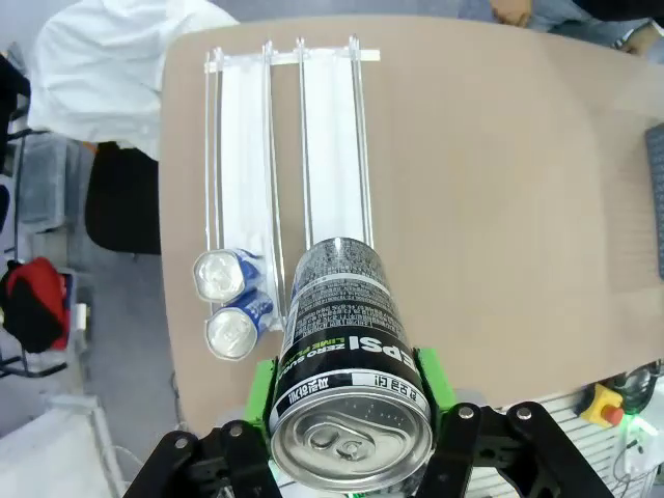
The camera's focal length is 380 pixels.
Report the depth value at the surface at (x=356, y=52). 470 millimeters.
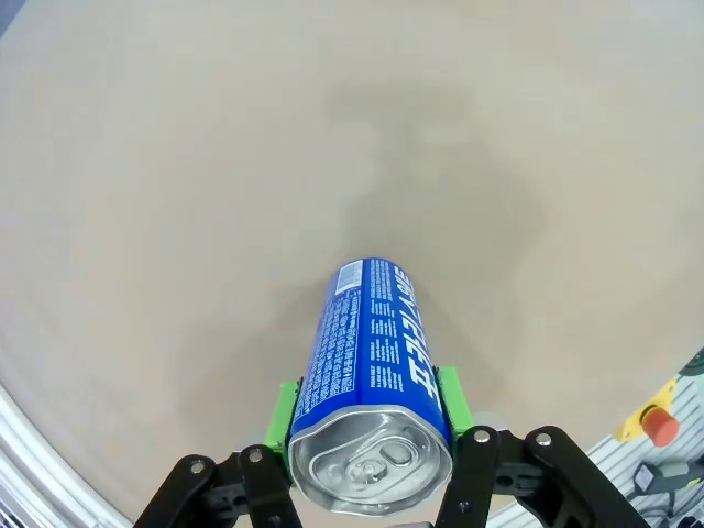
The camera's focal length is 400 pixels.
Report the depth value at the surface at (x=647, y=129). 205 millimeters.
